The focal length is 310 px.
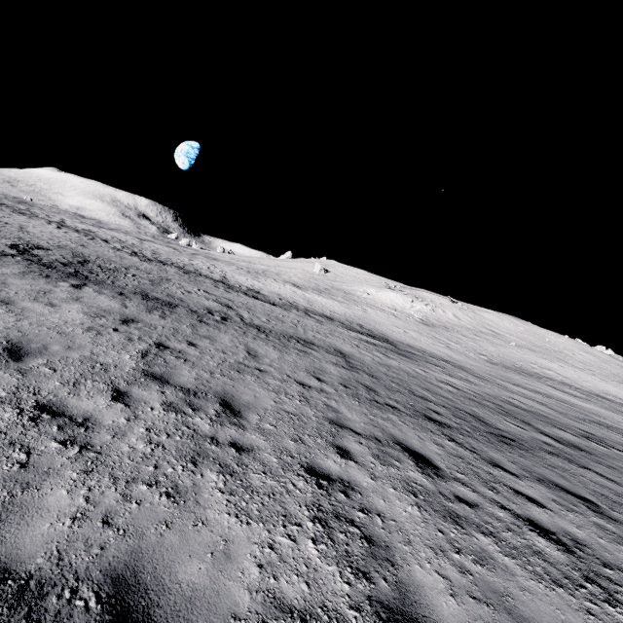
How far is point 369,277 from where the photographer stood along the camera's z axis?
75375mm

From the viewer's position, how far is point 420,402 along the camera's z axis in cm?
1099

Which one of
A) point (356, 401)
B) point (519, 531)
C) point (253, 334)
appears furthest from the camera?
point (253, 334)

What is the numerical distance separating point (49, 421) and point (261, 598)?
12.0 ft

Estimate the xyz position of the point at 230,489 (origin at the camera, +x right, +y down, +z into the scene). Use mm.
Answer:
(-1068, 2335, 4094)

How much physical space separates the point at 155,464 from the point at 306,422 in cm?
324

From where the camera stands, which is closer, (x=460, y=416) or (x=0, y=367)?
(x=0, y=367)

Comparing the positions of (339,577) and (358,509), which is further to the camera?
(358,509)

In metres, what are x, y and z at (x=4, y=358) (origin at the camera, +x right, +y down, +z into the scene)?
(-5.43, 0.83, 5.50)

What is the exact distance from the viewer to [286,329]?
55.3 ft

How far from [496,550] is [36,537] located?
5.62m

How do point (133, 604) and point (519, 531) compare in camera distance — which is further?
point (519, 531)

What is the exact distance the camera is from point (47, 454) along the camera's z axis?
3740 millimetres

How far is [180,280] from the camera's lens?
22.8m

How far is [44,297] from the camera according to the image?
31.3 feet

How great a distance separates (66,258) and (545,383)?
38.9 m

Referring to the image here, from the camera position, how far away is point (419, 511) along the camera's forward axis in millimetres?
4855

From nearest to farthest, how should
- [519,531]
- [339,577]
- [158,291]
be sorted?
[339,577]
[519,531]
[158,291]

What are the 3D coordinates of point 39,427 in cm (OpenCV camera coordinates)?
(-360, 154, 412)

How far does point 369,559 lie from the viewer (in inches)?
144

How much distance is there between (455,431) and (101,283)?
49.5 ft

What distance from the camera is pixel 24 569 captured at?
253 centimetres

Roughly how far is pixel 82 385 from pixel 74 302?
6.05 metres
